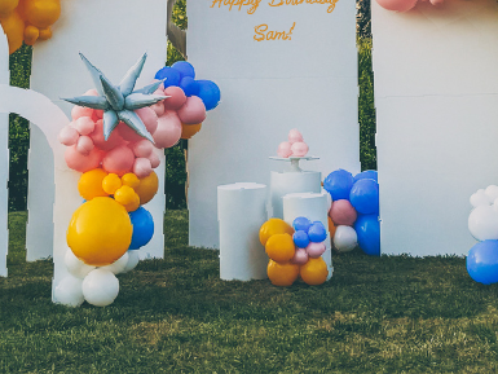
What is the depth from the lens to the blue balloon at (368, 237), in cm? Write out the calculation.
Edge pixels: (368, 214), (368, 255)
Actual span parallel to the image plane ≈ 31.2 cm
Span in pixels = 255 - 214 = 41 px
Focal length ≈ 920 px
Distance from the camera = focal length · actual span / span in pixels = 920 · 31.2 / 41 = 700.1 cm
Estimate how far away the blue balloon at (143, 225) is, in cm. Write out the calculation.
Edge pixels: (141, 205), (142, 246)
Actual span parallel to the image plane ≈ 23.9 cm
Span in pixels = √((142 - 141)² + (246 - 205)²) = 41 px
Distance from the camera = focal length · actual span / span in pixels = 920 · 23.9 / 41 = 536.3 cm
